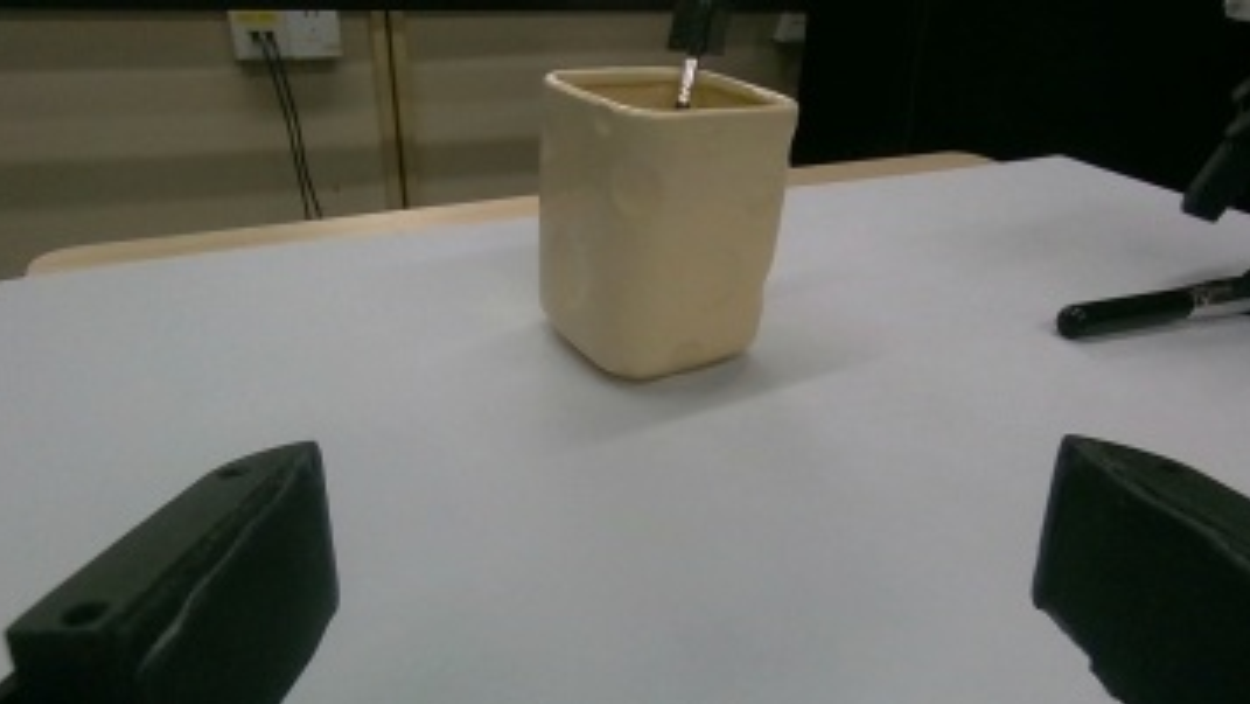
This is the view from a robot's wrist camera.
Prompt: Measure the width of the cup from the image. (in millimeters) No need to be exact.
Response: around 95 mm

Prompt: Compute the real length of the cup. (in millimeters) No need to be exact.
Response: around 137 mm

